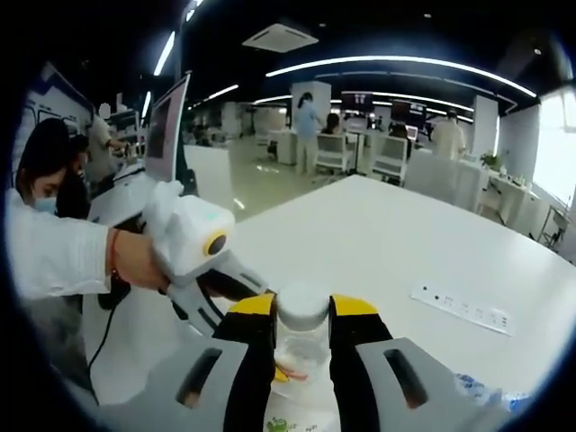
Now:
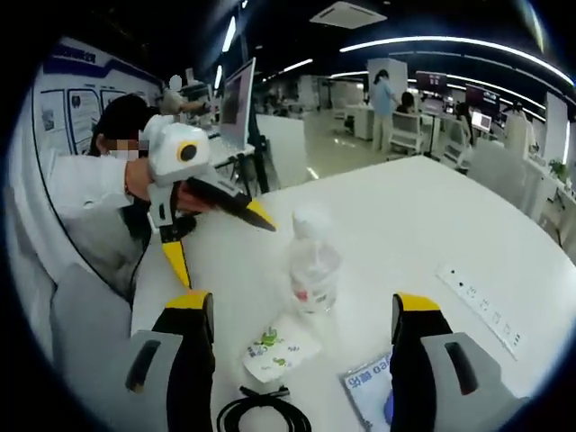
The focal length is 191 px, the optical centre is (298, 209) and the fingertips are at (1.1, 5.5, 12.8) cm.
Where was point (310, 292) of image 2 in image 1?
[310, 374]
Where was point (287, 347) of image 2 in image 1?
[304, 429]
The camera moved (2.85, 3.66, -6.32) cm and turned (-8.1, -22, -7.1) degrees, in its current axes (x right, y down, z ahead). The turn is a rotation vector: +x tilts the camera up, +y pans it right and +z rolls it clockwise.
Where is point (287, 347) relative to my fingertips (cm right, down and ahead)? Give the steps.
Match in image 1: (304, 429)
Lens distortion: too large to triangulate
Estimated depth ~ 16.4 cm
Right of the camera ~ -1.2 cm
Down from the camera ~ 14.7 cm
Offset = (right, down, depth) - fingertips = (-1.2, 14.7, 16.4) - (1.1, 5.5, 12.8) = (-2.3, 9.2, 3.6) cm
Between the fingers? no
